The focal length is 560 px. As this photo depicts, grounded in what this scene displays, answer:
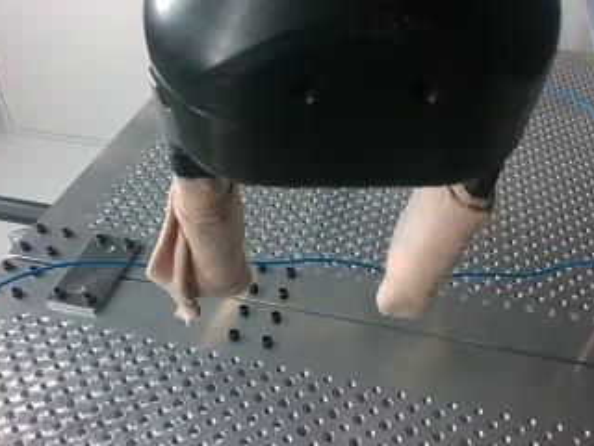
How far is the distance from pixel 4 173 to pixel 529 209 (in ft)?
5.656

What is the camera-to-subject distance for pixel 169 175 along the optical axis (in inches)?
27.06

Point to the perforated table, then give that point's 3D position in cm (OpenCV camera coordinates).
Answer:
[167, 391], at (-10.4, 13.5, 45.0)

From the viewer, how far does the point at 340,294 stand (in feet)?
1.767

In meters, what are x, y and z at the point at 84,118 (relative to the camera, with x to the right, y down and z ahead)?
(-0.739, -0.364, 1.967)

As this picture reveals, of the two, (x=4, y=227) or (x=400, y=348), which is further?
(x=4, y=227)

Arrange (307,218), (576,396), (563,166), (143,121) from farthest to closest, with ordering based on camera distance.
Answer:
1. (143,121)
2. (563,166)
3. (307,218)
4. (576,396)

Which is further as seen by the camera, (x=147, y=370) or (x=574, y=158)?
(x=574, y=158)

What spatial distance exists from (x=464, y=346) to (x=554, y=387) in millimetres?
75

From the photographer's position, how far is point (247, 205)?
646mm

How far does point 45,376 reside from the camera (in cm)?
45.8

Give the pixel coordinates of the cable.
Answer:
[490, 274]

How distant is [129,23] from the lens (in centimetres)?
169.7

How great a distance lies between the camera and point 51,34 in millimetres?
1774

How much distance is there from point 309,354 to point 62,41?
1647 millimetres

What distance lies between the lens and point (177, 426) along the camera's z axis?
42.4 cm

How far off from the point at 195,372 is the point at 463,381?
221 mm

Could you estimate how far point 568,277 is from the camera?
0.564 m

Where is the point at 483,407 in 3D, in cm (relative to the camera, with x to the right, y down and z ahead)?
(14.7, 14.6, 44.4)
